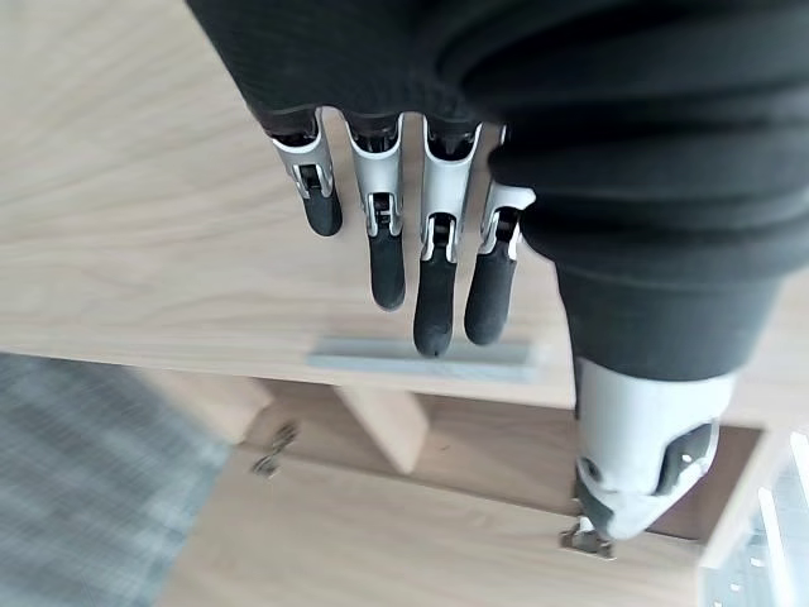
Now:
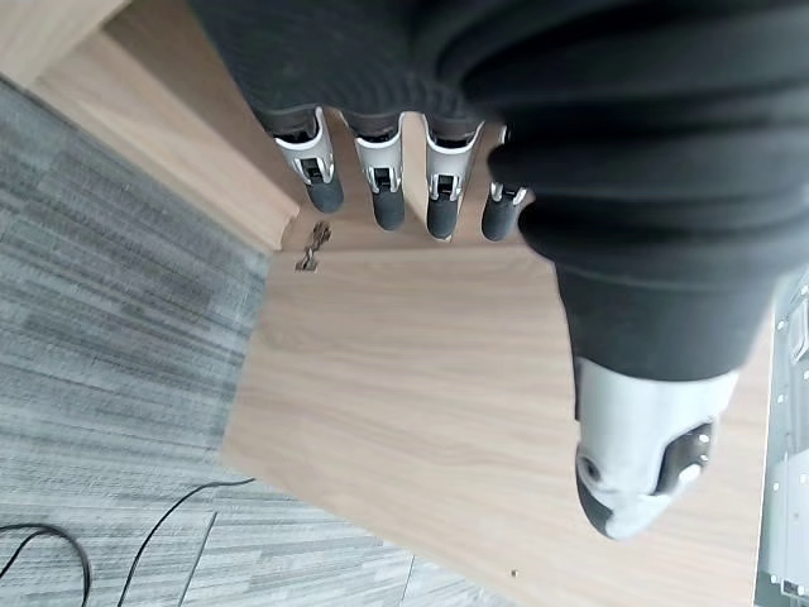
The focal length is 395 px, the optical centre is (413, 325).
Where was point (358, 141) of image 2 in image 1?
on the gripper
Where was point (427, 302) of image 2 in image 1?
[384, 536]
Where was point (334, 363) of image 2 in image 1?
[272, 596]
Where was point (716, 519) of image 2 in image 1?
out of view
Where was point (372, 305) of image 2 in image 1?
[325, 528]
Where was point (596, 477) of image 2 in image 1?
on the gripper
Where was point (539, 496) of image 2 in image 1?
out of view
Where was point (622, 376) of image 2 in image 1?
on the gripper
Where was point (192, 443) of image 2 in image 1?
out of view
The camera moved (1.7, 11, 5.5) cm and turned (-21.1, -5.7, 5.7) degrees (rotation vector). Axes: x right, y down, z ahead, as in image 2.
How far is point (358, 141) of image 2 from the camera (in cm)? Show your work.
Same point in image 1: it moves with the camera, so can't triangulate
Depth by eye: about 14.0 cm
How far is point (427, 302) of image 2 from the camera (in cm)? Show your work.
Same point in image 1: (384, 536)
Lens distortion: small
Without the rotation = (384, 536) rotated by (21.1, 5.7, -5.7) degrees = (437, 373)
Parallax in y = 373 - 302 = 71 px
Pixels from centre = 373 - 325 = 48 px
Depth = (focal length * move down - pixels from centre * move ahead) / parallax = (395 * 11 - 48 * 5.5) / 71 = (4345 - 264) / 71 = 4081 / 71 = 57.5 cm
